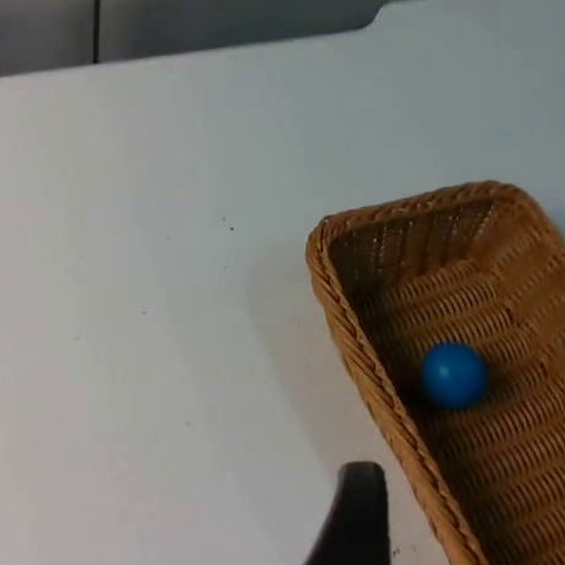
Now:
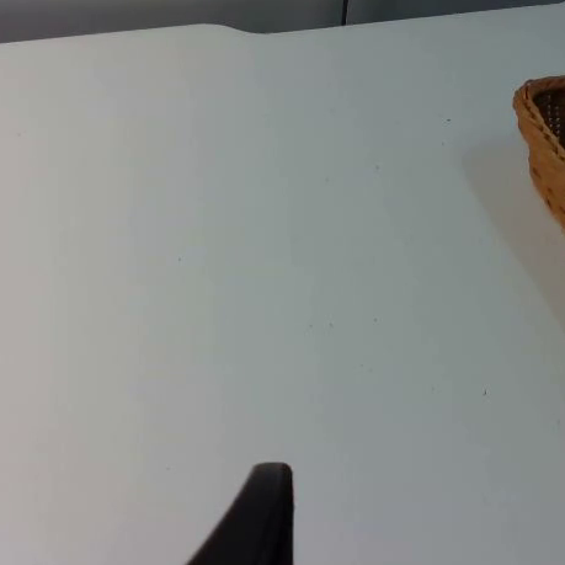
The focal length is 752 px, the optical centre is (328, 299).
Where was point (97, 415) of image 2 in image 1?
out of view
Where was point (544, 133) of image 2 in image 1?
[341, 306]
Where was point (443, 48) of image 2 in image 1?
[223, 105]
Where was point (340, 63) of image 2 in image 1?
[90, 133]
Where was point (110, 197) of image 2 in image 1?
out of view
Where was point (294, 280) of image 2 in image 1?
[30, 523]
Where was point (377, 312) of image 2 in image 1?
[142, 560]
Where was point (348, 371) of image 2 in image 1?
out of view
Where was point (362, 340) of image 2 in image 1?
out of view
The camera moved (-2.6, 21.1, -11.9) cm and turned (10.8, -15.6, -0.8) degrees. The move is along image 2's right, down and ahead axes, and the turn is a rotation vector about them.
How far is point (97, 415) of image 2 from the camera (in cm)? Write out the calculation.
In image 1: out of view, so can't triangulate
Depth: about 44.4 cm
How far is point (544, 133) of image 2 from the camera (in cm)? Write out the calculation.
In image 1: (341, 306)
Lens distortion: small
Without the rotation = (341, 306) rotated by (-10.8, 15.6, 0.8) degrees = (554, 456)
Shift in y = 456 - 133 = 323 px
Pixels from centre = 456 - 299 = 157 px
Depth = (focal length * move down - pixels from centre * move ahead) / shift = (752 * 21.1 - 157 * (-11.9)) / 323 = (15867.2 - (-1868.3)) / 323 = 17735.5 / 323 = 54.9 cm
